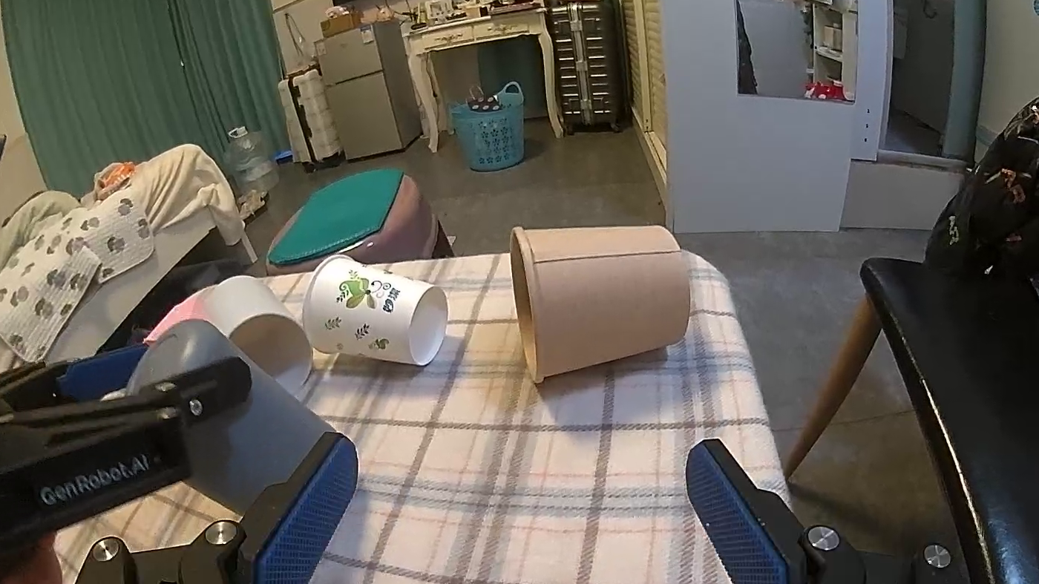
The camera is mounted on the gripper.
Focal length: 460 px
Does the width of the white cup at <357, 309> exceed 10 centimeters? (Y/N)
N

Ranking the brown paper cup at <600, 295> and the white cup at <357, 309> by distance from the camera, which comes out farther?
Farther: the white cup

